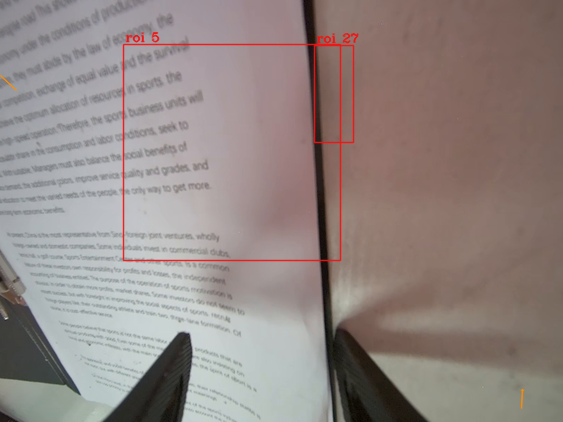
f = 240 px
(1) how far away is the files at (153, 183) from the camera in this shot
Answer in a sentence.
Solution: Relative to the camera, the files at (153, 183) sits at a depth of 82 mm.
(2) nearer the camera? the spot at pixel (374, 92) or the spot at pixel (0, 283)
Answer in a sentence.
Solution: Between the spot at pixel (374, 92) and the spot at pixel (0, 283), the one closer to the camera is the spot at pixel (374, 92).
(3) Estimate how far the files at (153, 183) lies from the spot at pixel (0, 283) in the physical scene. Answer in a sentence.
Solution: The spot at pixel (0, 283) and the files at (153, 183) sit about 161 mm from each other.
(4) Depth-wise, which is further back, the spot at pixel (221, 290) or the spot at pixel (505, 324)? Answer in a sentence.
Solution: Given the spot at pixel (221, 290) and the spot at pixel (505, 324), the farther one from the lens is the spot at pixel (221, 290).
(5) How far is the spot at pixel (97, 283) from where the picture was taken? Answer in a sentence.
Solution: Looking through the camera, the spot at pixel (97, 283) is about 118 mm away.
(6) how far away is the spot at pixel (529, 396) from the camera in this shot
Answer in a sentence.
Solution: The spot at pixel (529, 396) lies at roughly 84 mm from the camera.
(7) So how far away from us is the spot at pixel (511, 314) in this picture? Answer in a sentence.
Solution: Measured from the camera, the spot at pixel (511, 314) is 74 mm away.
